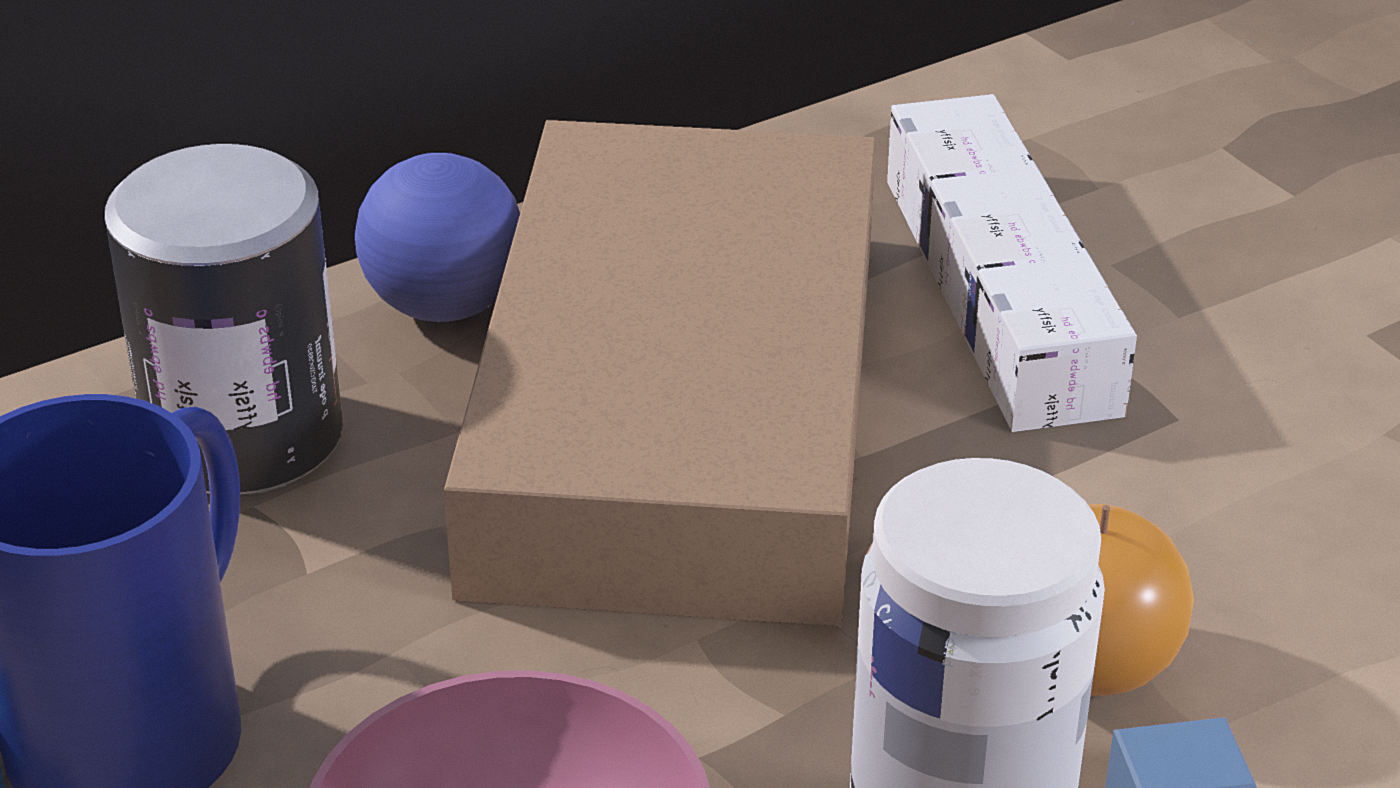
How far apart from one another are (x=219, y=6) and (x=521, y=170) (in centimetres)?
23.4

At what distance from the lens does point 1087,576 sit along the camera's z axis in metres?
0.671

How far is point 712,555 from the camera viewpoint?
2.781 feet

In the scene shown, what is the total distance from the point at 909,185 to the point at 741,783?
33.3 cm

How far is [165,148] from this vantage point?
4.352ft

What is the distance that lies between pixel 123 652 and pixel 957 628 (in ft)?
0.835

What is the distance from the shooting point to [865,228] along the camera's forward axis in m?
0.966

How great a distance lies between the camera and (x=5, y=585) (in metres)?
0.731

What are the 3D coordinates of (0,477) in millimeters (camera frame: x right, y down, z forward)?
(-217, 26, 778)

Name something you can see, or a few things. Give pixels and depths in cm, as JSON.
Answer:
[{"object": "box", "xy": [671, 378], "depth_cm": 89.0}, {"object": "ball", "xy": [436, 236], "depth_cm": 95.9}]

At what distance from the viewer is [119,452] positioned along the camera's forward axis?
0.791m

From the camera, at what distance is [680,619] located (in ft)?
2.839

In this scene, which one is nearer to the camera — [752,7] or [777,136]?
[777,136]

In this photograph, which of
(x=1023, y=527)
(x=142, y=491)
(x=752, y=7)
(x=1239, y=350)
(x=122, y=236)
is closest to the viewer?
(x=1023, y=527)

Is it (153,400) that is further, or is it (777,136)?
(777,136)

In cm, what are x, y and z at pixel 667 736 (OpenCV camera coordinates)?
(-1.0, 10.6, 77.7)

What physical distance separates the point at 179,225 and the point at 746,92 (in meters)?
0.718

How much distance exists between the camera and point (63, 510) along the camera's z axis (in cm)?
80.1
